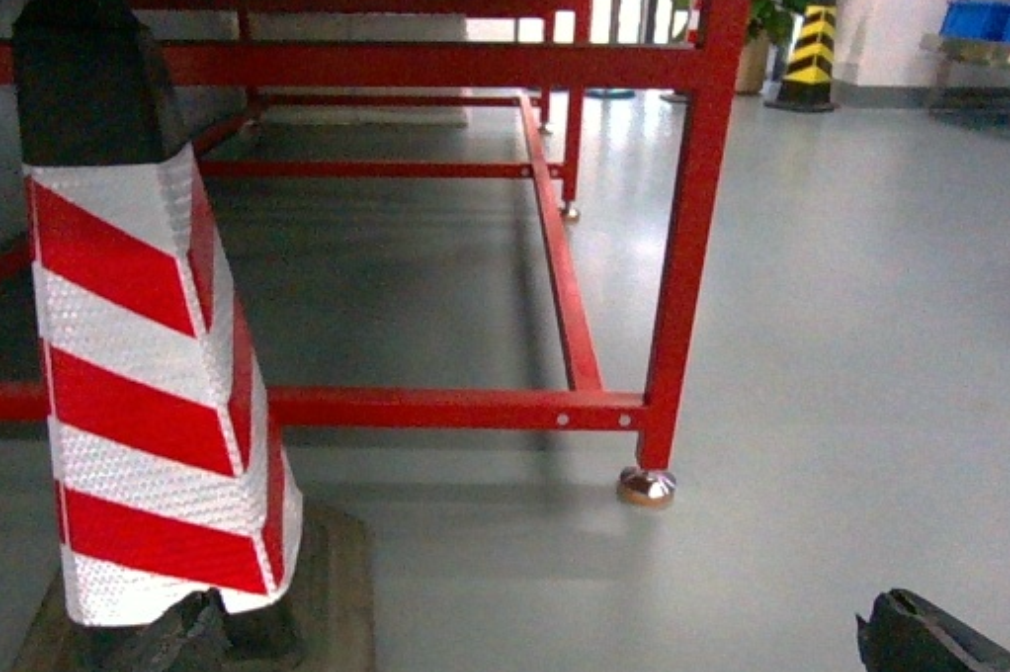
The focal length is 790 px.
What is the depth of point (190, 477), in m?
0.699
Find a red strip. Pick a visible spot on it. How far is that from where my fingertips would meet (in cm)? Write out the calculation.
Where the fingertips would meet: at (537, 613), depth ~ 10.1 cm
Red strip: at (84, 248), depth ~ 61.1 cm
Ahead = object depth - fingertip depth = 61.1 - 10.1 = 51.0 cm
Right of the fingertips ~ -30.6 cm
Down from the fingertips ~ -16.7 cm
Distance = sqrt(ahead**2 + right**2 + down**2) = sqrt(51.0**2 + (-30.6)**2 + (-16.7)**2) = 61.8 cm
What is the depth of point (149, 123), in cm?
59.0
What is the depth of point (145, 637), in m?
0.090
